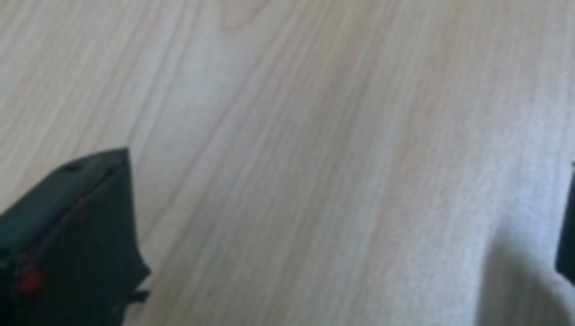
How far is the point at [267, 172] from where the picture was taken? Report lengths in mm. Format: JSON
{"answer_mm": 117}
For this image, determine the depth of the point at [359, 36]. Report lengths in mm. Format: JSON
{"answer_mm": 132}
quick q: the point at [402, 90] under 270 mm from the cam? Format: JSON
{"answer": true}
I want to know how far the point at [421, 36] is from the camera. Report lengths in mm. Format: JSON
{"answer_mm": 132}
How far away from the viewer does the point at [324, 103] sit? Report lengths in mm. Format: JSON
{"answer_mm": 124}
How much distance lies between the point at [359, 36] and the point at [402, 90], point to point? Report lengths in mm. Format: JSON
{"answer_mm": 18}
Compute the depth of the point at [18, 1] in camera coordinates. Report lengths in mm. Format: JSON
{"answer_mm": 141}
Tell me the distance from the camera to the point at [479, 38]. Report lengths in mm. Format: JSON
{"answer_mm": 131}
